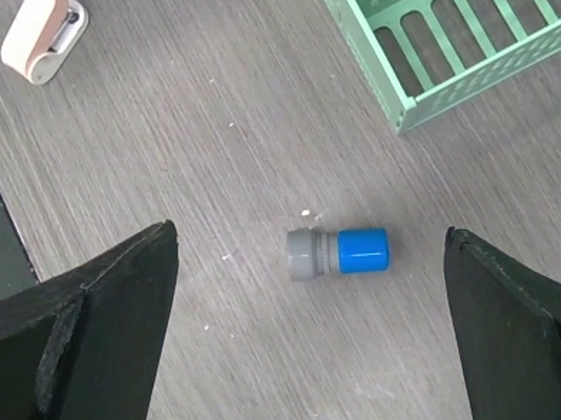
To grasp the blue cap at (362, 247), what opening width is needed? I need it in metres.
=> Approximately 0.030 m.
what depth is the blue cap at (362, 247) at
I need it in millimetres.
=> Approximately 349 mm.
